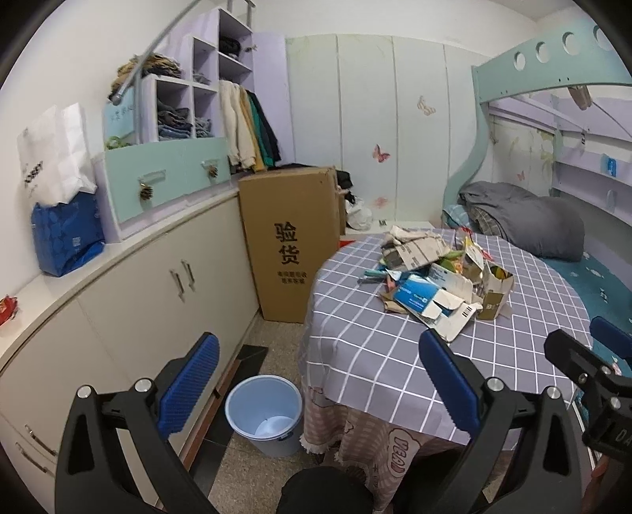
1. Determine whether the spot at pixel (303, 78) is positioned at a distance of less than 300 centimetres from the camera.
Yes
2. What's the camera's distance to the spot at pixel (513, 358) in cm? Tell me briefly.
Depth: 21.7 centimetres.
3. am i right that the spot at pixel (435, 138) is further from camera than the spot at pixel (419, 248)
Yes
